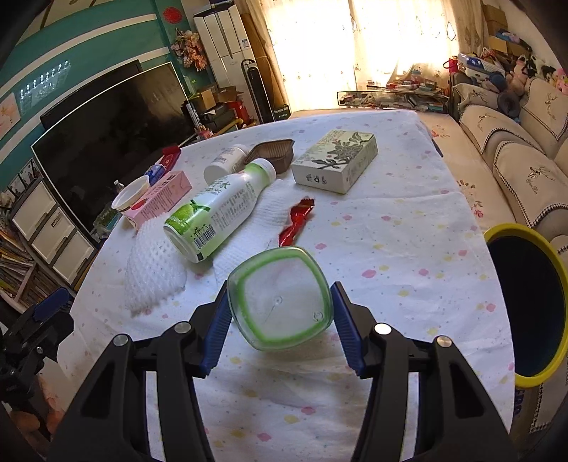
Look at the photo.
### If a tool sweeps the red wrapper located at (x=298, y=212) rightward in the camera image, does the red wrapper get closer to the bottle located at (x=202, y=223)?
no

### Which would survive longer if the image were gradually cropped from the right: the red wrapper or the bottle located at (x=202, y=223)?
the bottle

